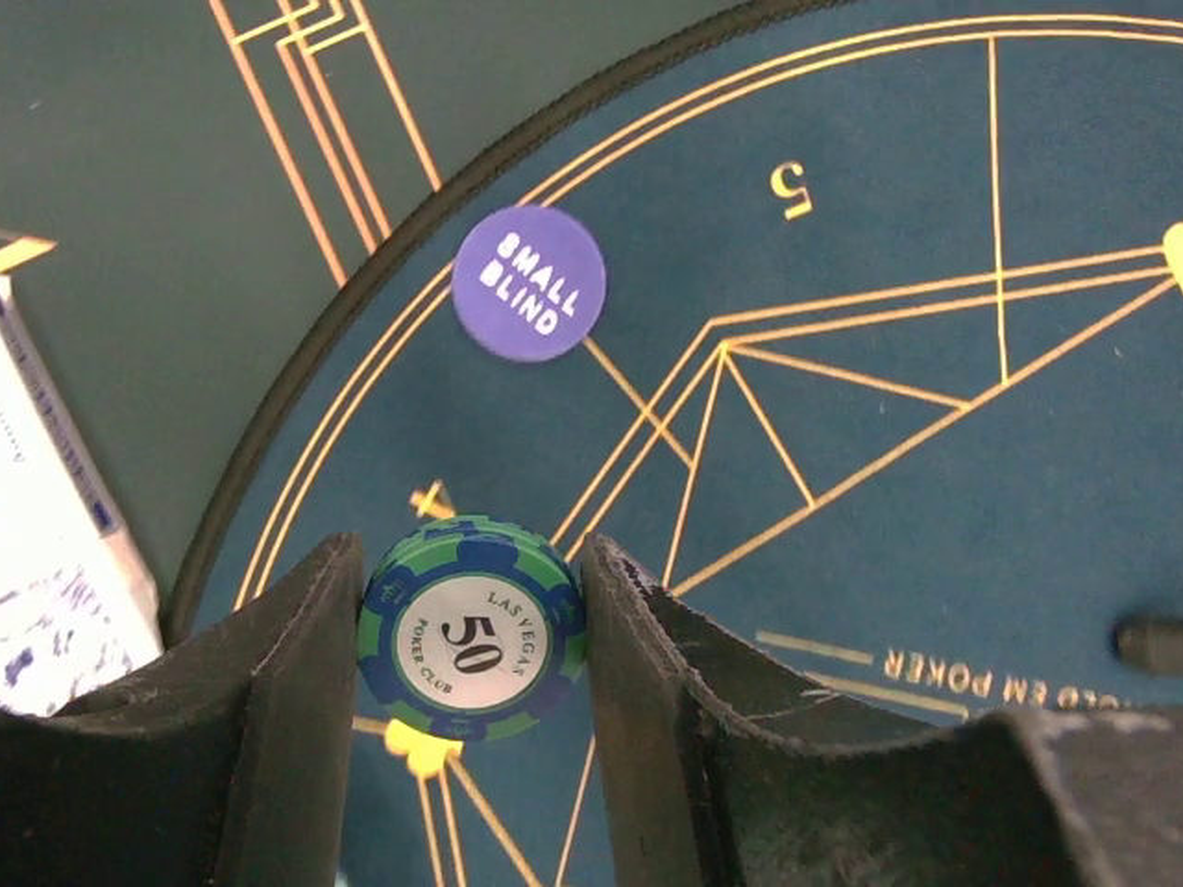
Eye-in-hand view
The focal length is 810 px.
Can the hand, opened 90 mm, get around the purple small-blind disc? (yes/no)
yes
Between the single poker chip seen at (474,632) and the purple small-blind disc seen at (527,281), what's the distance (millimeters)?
169 mm
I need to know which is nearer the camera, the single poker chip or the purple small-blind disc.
the single poker chip
